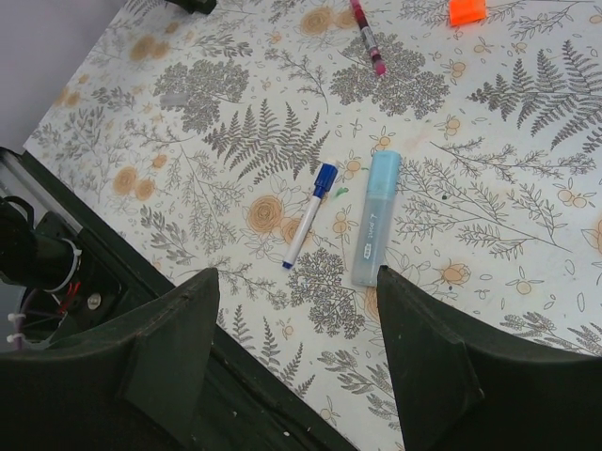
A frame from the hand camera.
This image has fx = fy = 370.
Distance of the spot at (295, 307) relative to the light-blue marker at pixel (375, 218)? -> 0.105 meters
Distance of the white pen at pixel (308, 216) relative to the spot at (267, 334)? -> 0.113 meters
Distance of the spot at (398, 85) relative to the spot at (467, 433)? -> 0.342 meters
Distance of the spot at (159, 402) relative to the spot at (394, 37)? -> 0.394 meters
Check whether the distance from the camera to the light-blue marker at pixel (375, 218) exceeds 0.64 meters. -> no
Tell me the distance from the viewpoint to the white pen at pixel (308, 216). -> 0.341 meters
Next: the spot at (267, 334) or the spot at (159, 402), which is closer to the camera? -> the spot at (159, 402)
